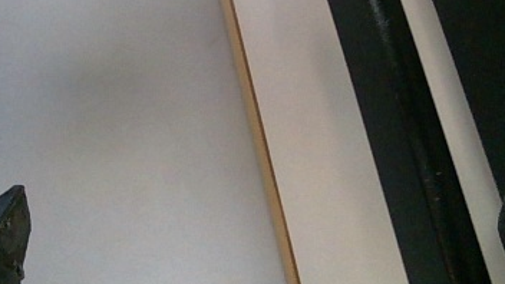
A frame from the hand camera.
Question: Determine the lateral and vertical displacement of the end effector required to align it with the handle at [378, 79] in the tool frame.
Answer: 0.021 metres to the right / 0.021 metres up.

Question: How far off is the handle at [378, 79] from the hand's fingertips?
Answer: 0.030 metres.

